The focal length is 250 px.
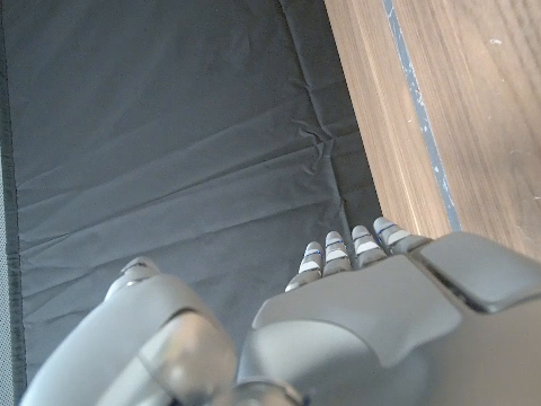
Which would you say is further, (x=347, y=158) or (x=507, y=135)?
(x=347, y=158)

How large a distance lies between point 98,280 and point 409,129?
25.99 inches

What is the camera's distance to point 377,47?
0.299m

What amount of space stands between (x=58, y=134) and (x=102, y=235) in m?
0.273

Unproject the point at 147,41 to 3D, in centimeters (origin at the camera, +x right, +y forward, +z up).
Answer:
(-29.4, 65.7, 36.1)

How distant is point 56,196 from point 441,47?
79.3 cm

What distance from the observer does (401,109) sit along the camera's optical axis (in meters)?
0.269

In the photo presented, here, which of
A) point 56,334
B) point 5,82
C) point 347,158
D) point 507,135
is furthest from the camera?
point 5,82

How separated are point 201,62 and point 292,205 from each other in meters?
0.378

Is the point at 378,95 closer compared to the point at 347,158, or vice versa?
the point at 378,95

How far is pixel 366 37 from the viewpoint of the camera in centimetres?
32.9

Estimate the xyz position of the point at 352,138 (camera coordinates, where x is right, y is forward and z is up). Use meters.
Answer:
(0.167, 0.493, 0.120)

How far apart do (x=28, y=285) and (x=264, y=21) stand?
2.523ft

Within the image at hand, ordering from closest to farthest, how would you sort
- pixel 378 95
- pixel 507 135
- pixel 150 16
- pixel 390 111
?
pixel 507 135, pixel 390 111, pixel 378 95, pixel 150 16

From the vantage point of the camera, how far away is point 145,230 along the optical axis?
58.0 cm

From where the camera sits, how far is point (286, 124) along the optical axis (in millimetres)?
532

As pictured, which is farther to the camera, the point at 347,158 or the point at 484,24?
the point at 347,158

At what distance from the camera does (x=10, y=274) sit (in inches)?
25.67

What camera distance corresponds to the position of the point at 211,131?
57.4 cm

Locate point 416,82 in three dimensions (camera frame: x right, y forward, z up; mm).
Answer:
(136, 222, 103)

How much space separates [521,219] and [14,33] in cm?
114.0

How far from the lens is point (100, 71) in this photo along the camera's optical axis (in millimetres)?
679

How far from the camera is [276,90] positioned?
54.8 cm
